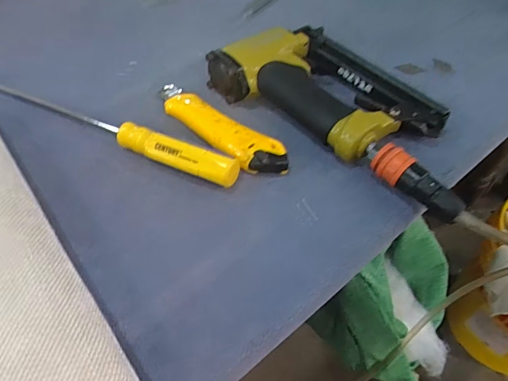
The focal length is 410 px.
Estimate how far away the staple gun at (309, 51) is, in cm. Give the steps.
Opposite edges: (237, 40), (434, 137)
Real size across the view ≈ 20.9 cm
Size in the image = sqrt((434 - 237)^2 + (137 - 40)^2) = 220 px
Depth = focal length * real size / size in the image = 410 * 20.9 / 220 = 39.0 cm
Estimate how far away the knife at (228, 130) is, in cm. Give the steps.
Opposite edges: (161, 97), (288, 167)
Real size across the view ≈ 13.3 cm
Size in the image = sqrt((288 - 161)^2 + (167 - 97)^2) = 145 px
Depth = focal length * real size / size in the image = 410 * 13.3 / 145 = 37.6 cm
